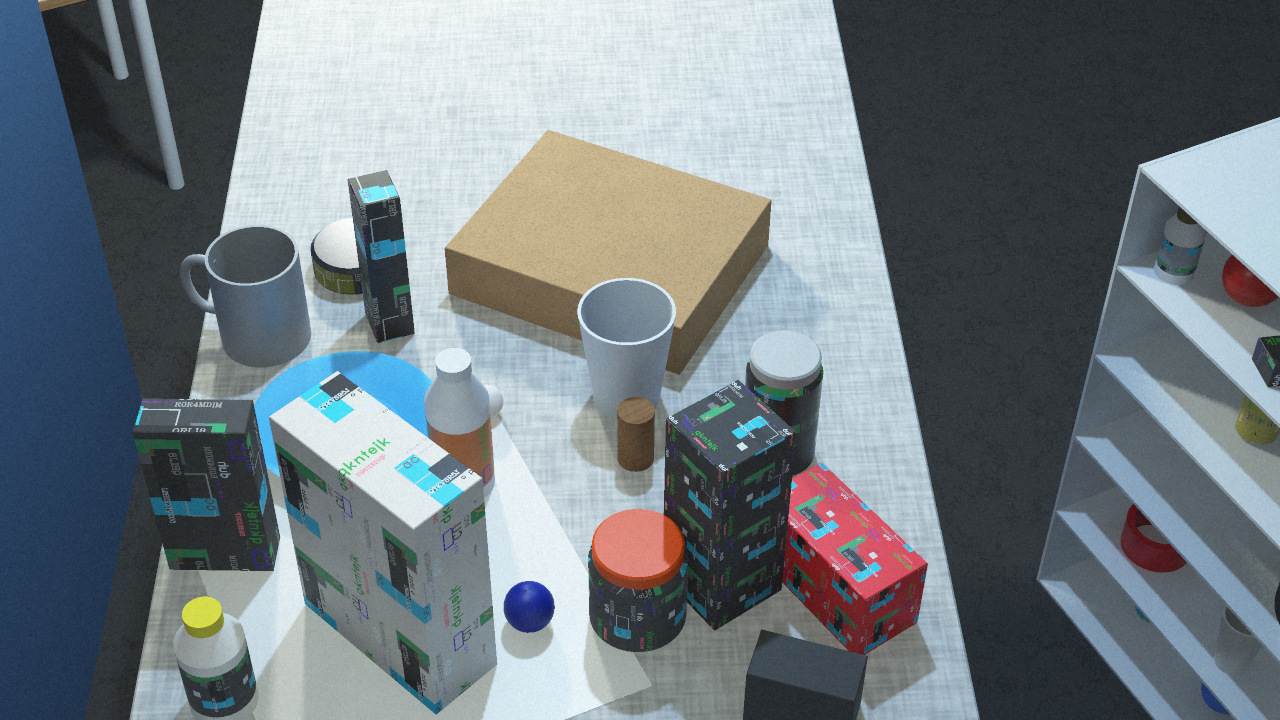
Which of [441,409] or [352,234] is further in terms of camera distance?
[352,234]

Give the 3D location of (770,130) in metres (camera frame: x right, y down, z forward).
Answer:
(0.144, -0.253, 2.038)

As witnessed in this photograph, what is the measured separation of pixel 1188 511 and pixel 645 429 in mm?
1084

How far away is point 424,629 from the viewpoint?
4.621 feet

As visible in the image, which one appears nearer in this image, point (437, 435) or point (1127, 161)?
point (437, 435)

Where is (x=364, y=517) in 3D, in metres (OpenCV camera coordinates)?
(-0.205, 0.117, 1.376)

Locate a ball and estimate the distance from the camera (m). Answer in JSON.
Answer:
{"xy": [529, 606], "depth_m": 1.517}

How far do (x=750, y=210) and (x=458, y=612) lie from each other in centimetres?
59.2

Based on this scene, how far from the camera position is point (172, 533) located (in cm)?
155.6

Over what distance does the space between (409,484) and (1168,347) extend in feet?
4.560

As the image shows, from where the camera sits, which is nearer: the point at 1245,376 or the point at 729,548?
the point at 729,548

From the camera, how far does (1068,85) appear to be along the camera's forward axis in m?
3.650

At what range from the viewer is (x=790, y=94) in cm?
208.6

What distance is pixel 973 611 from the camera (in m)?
2.718

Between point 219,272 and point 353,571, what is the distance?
435mm

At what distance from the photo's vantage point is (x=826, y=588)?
1520 millimetres

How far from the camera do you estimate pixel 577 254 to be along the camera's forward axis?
5.887 ft

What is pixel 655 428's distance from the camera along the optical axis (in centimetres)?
171.5
